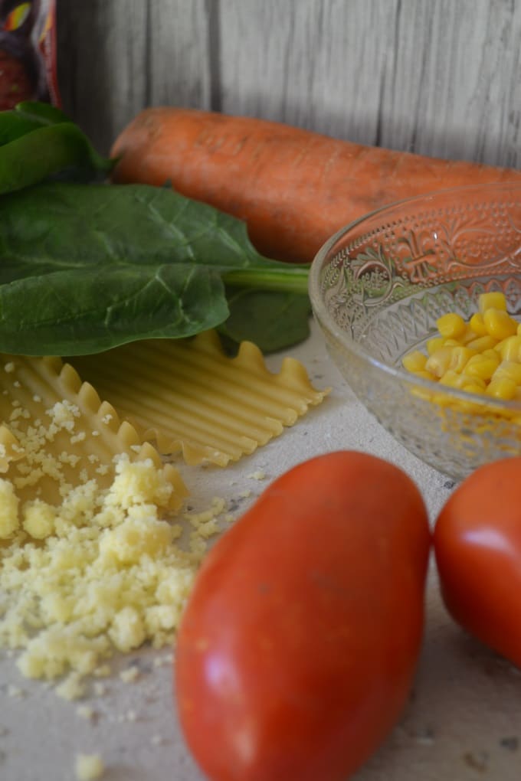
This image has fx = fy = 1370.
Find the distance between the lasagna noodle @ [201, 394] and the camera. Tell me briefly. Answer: The camera depth at the lasagna noodle @ [201, 394] is 37.1 centimetres.
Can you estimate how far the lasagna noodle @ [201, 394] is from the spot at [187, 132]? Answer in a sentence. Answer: The real-world distance between the spot at [187, 132] and the lasagna noodle @ [201, 394] is approximately 12.4 centimetres.
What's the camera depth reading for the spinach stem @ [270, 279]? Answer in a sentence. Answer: The camera is separated from the spinach stem @ [270, 279] by 41.4 centimetres.
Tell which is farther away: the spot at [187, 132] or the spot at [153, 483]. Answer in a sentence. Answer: In terms of distance to the camera, between the spot at [187, 132] and the spot at [153, 483] the larger belongs to the spot at [187, 132].
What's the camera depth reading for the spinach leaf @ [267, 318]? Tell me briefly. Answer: The camera depth at the spinach leaf @ [267, 318] is 40.4 centimetres.
